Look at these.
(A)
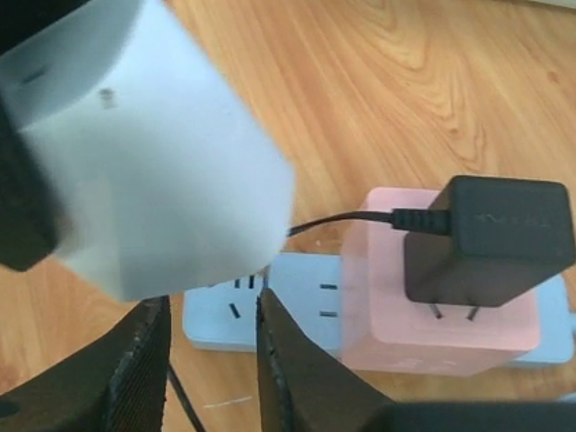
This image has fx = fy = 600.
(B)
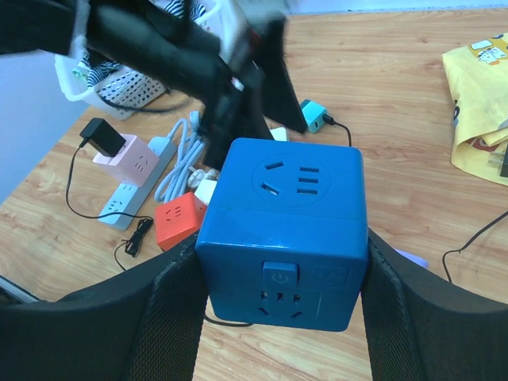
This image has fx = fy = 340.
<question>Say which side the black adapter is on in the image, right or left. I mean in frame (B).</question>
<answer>Left.</answer>
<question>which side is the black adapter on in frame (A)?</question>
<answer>Right.</answer>
